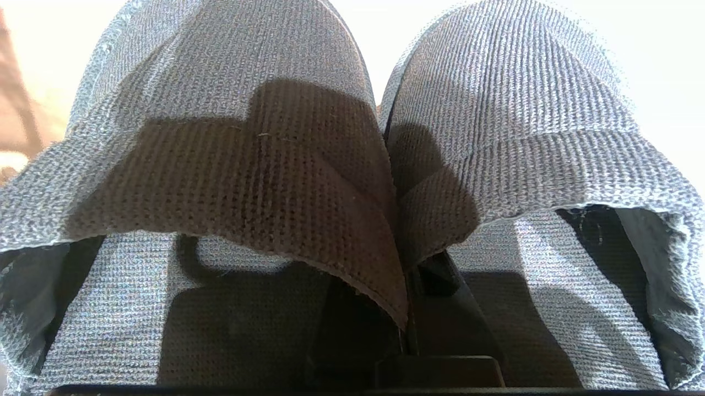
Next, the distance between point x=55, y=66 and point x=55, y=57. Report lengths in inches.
0.4 in

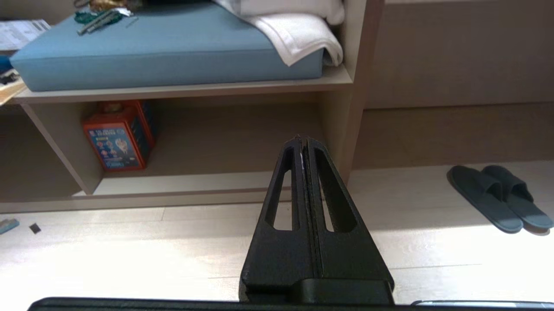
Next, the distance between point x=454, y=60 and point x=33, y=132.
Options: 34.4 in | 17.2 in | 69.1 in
69.1 in

